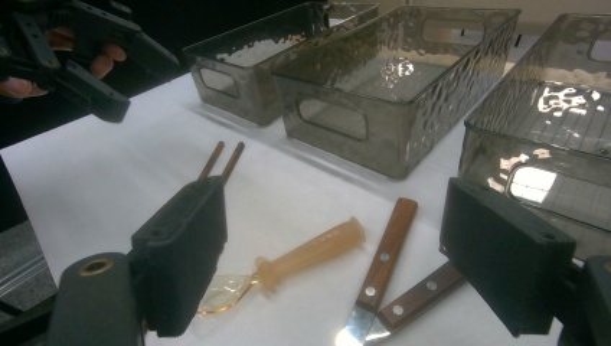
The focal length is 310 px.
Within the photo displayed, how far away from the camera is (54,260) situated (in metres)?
0.264

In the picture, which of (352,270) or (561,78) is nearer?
(352,270)

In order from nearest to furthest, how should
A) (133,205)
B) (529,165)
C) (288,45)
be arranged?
(529,165)
(133,205)
(288,45)

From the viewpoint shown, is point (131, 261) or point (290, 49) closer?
point (131, 261)

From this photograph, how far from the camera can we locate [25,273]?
1.059 m

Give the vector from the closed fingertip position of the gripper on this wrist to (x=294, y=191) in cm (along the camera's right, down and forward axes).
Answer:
(-1.8, 1.0, 17.6)

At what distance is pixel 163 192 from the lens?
31.5 centimetres

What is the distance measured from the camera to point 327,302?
0.661 feet

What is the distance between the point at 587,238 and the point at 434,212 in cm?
9.0

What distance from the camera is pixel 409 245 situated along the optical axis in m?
0.225

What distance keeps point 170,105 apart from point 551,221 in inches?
18.53

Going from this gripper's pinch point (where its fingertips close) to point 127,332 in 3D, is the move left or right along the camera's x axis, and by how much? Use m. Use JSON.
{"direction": "left", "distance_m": 0.034}

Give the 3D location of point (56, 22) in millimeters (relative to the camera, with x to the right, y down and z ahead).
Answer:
(-186, -113, 233)

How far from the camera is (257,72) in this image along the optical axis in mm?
344

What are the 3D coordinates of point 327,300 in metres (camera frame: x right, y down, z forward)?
(0.015, 0.082, 0.202)

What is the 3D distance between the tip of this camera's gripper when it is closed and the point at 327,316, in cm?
11.6

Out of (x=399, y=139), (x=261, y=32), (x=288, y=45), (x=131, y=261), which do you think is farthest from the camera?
(x=288, y=45)

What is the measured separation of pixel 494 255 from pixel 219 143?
32.8cm

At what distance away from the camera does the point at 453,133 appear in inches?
12.63

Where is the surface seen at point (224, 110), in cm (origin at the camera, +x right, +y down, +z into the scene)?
(-11.1, -8.6, 42.8)

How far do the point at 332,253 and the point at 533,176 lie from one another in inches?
5.31

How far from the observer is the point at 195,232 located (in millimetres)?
75

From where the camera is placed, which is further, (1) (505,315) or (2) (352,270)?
(2) (352,270)

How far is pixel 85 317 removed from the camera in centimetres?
4.8

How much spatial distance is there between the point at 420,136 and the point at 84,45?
287 millimetres

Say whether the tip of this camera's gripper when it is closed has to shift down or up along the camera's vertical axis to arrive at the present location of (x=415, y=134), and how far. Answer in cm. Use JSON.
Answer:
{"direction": "up", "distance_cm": 3.8}

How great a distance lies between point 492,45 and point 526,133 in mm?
100
